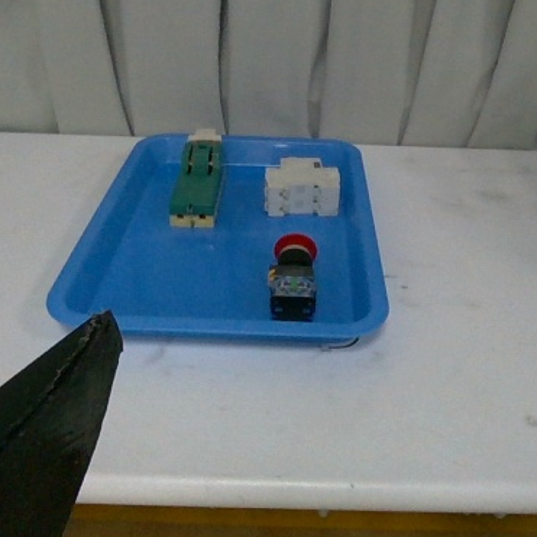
<question>What is the forward (approach-axis) distance from the jaw tips to the blue tray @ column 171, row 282 in cm?</question>
<answer>32.5</answer>
<question>What lateral offset separates the blue tray from the gripper's fingertips in cm? Use signs: + is left.</question>
<answer>11.4</answer>
